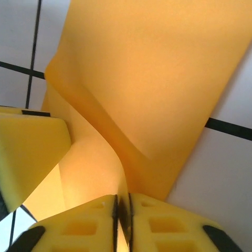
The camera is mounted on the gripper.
In this picture, how far from the camera is the sheet located at x=161, y=79 in centimetres? Answer in a sentence.
The scene depth at the sheet located at x=161, y=79 is 9.0 centimetres.
How far from the camera would you say the surface at x=148, y=174 is in centimetres? Answer in a sentence.
In this image, the depth of the surface at x=148, y=174 is roughly 9.6 centimetres.
The surface at x=58, y=178 nearer to the lens than the surface at x=164, y=99?
no
Where along the depth axis is the surface at x=158, y=218, counting from the camera in centimetres? Tell me briefly.
The depth of the surface at x=158, y=218 is 7.0 centimetres.
Tell me the distance between the camera and the surface at x=95, y=201. Use centimetres. Answer in a sentence.
From the lens, the surface at x=95, y=201 is about 8.1 centimetres away.
Estimate how far the surface at x=158, y=218 lies from the sheet located at x=161, y=79 in the physical scene. Use centimetres. Answer in a sentence.
The direct distance between the sheet located at x=161, y=79 and the surface at x=158, y=218 works out to 5.5 centimetres.
The surface at x=125, y=131 is how far from the camera in centimetres? Tell me briefly.
The surface at x=125, y=131 is at a depth of 10.1 centimetres.
